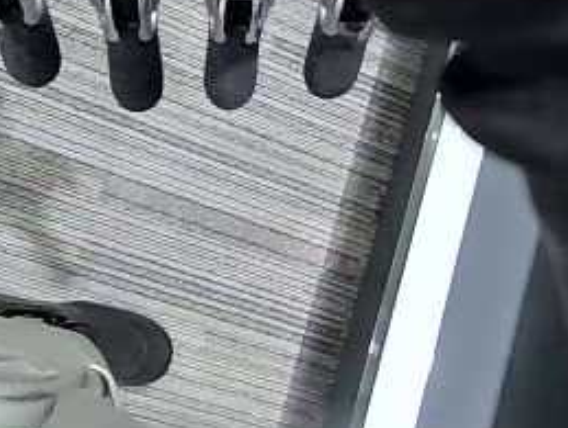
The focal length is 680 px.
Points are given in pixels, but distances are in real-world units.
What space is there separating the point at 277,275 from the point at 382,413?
13.5 centimetres

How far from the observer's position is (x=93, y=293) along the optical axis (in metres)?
0.518

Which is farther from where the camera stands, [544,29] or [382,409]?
[382,409]

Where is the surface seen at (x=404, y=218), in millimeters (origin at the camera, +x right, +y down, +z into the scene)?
(83, 2, 504)

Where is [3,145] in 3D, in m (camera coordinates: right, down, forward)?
(-0.209, -0.050, 0.485)

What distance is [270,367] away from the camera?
572 mm

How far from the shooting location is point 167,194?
0.532 metres

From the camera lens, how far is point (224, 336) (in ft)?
1.826

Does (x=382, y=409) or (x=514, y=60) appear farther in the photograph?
(x=382, y=409)

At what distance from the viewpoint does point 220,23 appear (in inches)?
6.55

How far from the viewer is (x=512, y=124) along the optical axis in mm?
67

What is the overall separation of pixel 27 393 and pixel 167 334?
331 millimetres

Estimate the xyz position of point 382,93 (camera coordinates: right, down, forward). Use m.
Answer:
(0.080, -0.101, 0.589)

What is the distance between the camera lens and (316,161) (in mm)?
573

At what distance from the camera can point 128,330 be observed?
1.714ft

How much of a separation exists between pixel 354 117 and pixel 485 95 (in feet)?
1.703

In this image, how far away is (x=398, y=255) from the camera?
0.501 metres

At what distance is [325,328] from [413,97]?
0.206 meters

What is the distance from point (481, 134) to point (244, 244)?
489mm

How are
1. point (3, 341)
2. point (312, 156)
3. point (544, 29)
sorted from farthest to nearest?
1. point (312, 156)
2. point (3, 341)
3. point (544, 29)

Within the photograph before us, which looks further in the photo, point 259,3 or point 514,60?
point 259,3

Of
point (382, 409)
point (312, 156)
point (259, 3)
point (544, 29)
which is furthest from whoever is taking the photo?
point (312, 156)

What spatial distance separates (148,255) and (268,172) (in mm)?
119
